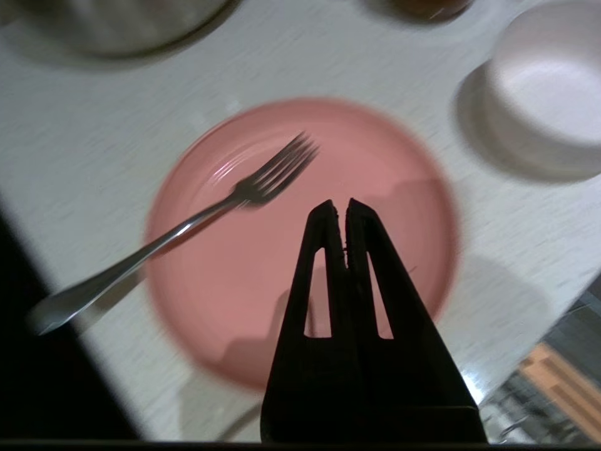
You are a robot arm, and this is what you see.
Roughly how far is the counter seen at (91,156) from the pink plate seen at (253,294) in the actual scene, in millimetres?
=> About 176 millimeters.
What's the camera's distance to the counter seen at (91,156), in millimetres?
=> About 314 millimeters.
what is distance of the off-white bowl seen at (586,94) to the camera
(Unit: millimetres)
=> It's roughly 271 millimeters from the lens.
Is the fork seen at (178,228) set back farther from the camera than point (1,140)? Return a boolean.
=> false
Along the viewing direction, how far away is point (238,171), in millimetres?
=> 284 millimeters, roughly.
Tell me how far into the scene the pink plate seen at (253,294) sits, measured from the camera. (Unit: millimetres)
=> It's about 249 millimeters away.
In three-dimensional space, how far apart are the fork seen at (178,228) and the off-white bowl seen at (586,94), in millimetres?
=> My estimate is 287 millimeters.
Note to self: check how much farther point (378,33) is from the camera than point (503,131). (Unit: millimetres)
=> It's 62 millimeters farther away.
